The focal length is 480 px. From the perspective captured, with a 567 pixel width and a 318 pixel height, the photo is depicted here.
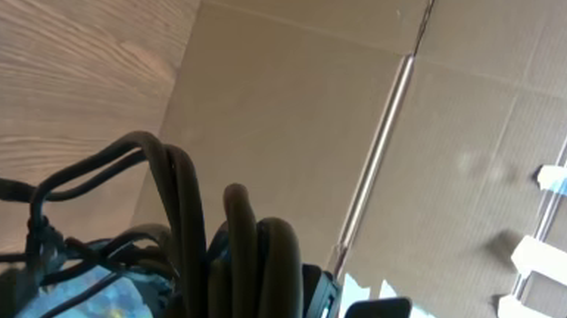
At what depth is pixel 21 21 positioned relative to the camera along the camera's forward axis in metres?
0.514

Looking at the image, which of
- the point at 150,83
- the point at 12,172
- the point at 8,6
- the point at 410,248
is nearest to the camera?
the point at 8,6

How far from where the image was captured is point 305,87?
3.124 ft

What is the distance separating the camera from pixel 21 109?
0.562 m

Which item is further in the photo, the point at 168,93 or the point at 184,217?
the point at 168,93

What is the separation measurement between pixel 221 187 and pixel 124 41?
369mm

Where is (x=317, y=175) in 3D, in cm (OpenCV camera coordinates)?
(6.3, 3.3, 95.6)

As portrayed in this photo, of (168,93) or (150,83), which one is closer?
(150,83)

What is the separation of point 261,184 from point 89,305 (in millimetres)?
495

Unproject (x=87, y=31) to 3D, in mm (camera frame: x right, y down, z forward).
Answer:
(-274, -178, 640)

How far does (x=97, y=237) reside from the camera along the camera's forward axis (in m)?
0.884

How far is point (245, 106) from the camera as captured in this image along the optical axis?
972 mm

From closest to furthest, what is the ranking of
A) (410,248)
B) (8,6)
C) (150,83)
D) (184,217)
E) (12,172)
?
(184,217) < (8,6) < (12,172) < (150,83) < (410,248)

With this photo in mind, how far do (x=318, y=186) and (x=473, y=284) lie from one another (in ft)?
1.084

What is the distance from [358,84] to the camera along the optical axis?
93.7 centimetres

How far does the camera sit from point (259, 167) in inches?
38.31

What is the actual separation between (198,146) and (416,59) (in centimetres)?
45.8

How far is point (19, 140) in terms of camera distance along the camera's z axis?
0.579 metres

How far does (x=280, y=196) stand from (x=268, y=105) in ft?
0.606

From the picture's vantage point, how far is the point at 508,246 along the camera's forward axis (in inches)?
35.70

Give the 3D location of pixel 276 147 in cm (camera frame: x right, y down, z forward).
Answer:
(-1.8, -2.2, 96.7)

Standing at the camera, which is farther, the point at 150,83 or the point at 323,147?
the point at 323,147

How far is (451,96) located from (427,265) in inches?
12.47
